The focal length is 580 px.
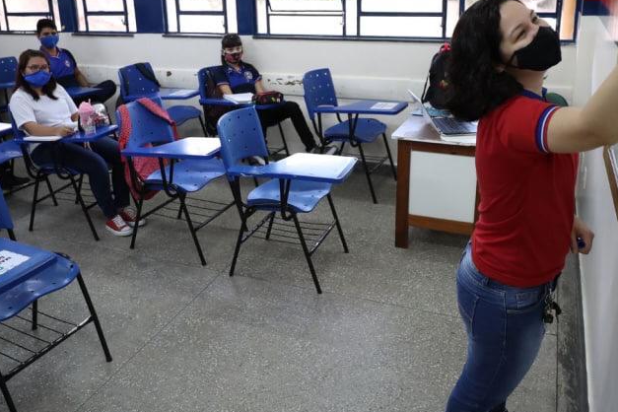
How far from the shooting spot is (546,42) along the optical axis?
1403mm

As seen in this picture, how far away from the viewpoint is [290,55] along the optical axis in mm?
5738

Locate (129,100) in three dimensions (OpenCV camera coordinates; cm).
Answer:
(-171, -102, 537)

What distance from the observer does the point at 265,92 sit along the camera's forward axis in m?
5.55

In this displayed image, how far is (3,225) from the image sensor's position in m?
2.79

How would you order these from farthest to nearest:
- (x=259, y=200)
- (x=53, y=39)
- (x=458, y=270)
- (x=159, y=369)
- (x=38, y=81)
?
1. (x=53, y=39)
2. (x=38, y=81)
3. (x=259, y=200)
4. (x=159, y=369)
5. (x=458, y=270)

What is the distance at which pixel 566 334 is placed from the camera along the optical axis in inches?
120

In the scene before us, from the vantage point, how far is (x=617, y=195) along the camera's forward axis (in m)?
1.88

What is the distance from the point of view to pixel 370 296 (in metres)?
3.39

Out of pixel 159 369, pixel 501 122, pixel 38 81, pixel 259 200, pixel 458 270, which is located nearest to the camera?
pixel 501 122

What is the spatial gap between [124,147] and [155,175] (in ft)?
0.95

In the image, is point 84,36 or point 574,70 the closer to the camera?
point 574,70

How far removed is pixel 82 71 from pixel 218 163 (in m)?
3.23

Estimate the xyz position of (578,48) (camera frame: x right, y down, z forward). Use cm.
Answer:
(220, -130, 475)

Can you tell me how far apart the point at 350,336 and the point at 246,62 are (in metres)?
3.65

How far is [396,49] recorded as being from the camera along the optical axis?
5286mm

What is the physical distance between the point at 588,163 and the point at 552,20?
5.86ft

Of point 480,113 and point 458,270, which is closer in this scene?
point 480,113

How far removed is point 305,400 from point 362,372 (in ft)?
1.06

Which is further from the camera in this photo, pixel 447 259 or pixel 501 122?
pixel 447 259

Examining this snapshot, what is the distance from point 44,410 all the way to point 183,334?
2.42 ft

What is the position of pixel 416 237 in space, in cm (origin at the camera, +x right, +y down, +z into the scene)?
(74, 20, 408)

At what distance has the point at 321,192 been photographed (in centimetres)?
354
